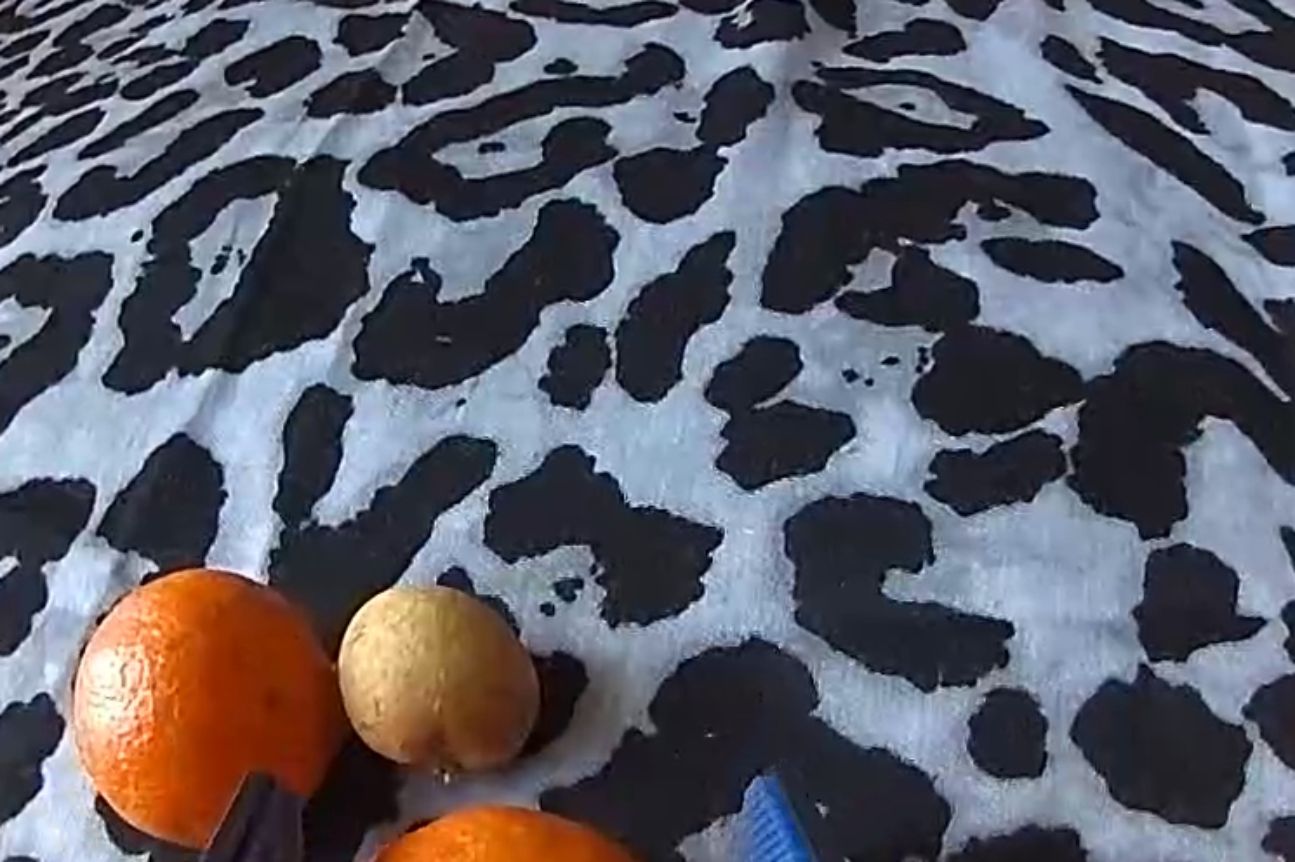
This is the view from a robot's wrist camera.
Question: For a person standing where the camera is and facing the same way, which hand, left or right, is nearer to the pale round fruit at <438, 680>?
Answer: left

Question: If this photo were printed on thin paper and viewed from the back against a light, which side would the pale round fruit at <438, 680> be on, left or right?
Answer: right

